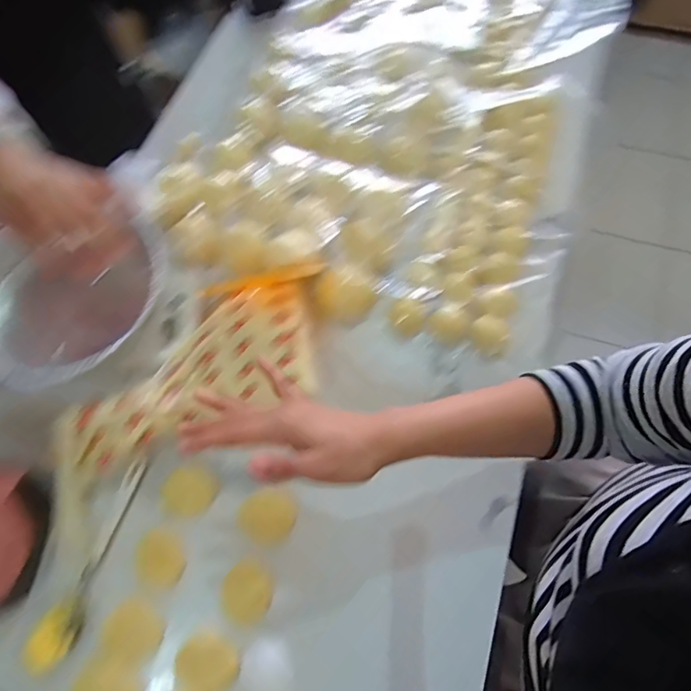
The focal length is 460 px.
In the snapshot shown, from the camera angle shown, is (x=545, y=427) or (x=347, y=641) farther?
(x=347, y=641)

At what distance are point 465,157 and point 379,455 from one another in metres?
0.433

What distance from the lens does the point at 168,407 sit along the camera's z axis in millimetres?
488

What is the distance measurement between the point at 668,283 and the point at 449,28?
1.267 meters

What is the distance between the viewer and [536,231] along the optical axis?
1.823ft

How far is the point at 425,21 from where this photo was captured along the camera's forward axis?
2.216 ft

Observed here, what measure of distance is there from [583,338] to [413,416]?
3.932 feet

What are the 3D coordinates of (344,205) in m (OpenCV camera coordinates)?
(-0.001, -0.172, 0.568)

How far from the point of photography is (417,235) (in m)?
0.547

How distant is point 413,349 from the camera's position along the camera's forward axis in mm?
514

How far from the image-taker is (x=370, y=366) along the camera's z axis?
0.521m

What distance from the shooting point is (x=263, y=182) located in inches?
22.69

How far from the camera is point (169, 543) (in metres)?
0.455

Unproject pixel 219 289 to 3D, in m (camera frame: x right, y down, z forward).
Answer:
(-0.143, -0.063, 0.523)

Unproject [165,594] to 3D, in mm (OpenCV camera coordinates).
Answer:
(-171, 237, 439)

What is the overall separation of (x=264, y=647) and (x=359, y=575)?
0.744ft

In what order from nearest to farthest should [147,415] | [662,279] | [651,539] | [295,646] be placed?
1. [651,539]
2. [295,646]
3. [147,415]
4. [662,279]

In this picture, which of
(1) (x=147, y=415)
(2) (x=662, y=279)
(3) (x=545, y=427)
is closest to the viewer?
(3) (x=545, y=427)

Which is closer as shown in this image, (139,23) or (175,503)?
(175,503)

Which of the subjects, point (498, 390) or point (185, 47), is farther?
point (185, 47)

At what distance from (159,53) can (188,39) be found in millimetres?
118

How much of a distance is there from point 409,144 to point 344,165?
9.4 centimetres

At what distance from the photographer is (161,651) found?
0.428 m
